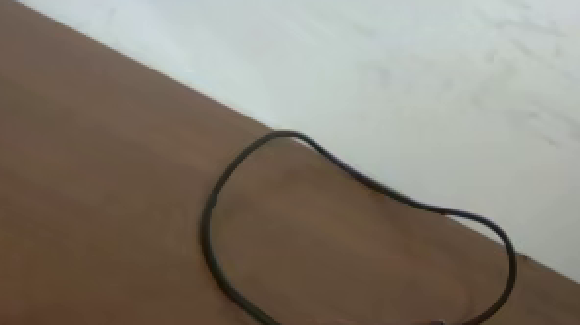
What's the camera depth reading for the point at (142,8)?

0.655 meters

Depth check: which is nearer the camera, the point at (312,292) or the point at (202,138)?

The point at (312,292)

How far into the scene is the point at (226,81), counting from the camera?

0.652 meters

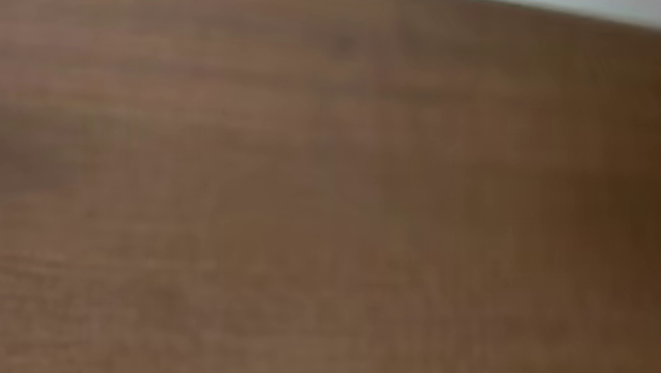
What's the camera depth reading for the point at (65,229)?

0.383 meters

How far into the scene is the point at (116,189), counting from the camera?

0.403 meters

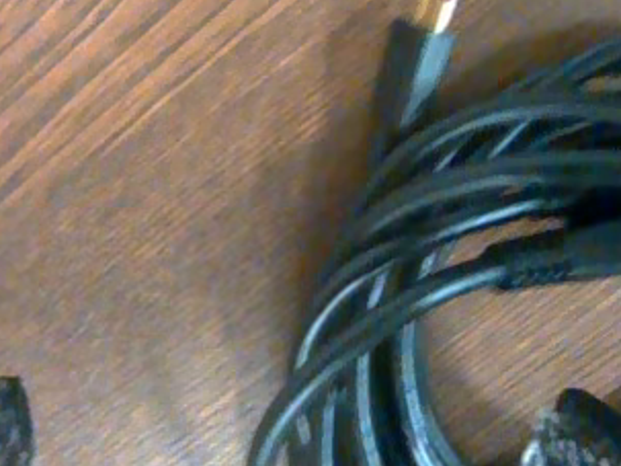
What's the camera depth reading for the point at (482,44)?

0.137 meters

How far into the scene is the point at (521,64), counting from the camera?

0.137 meters

